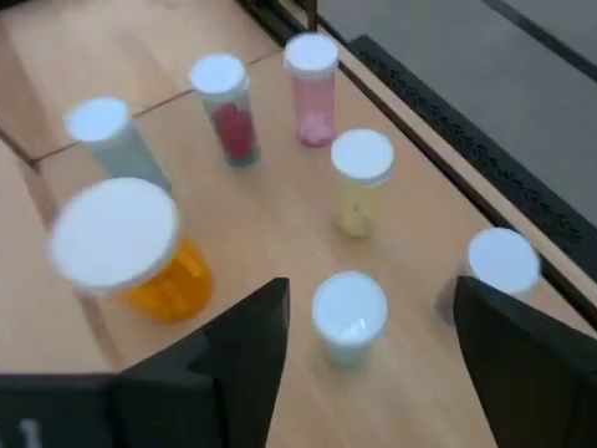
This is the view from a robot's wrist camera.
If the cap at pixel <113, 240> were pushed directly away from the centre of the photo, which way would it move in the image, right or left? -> left
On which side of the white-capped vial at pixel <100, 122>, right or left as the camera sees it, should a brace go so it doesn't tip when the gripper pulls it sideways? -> right
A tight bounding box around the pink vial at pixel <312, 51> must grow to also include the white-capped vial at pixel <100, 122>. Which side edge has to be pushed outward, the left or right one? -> left
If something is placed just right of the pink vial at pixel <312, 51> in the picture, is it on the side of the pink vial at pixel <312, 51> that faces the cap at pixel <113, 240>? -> no
